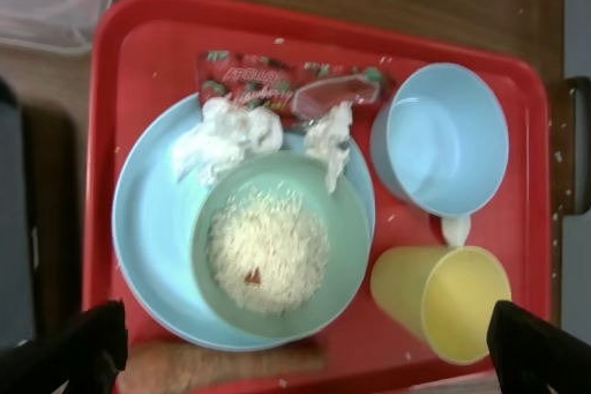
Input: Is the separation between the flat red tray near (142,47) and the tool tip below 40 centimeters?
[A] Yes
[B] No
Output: A
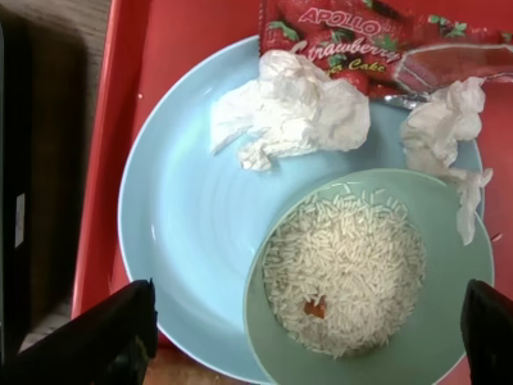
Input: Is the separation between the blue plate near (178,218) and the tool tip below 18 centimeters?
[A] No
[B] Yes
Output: B
